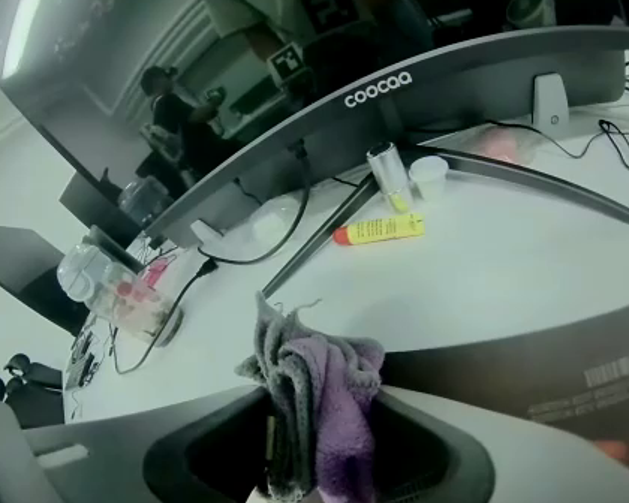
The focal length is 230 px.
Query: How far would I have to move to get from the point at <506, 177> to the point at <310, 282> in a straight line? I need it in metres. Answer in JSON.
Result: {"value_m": 0.194}
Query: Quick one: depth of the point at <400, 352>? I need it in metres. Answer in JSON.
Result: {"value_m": 0.123}
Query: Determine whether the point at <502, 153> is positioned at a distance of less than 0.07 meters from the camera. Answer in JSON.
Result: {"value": false}
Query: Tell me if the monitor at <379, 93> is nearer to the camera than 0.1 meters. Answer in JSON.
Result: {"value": false}
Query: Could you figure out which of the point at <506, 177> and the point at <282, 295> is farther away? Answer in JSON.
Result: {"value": "point at <282, 295>"}
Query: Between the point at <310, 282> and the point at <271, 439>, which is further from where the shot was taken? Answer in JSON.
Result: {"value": "point at <310, 282>"}
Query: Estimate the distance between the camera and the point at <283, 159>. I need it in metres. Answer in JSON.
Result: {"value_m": 0.255}
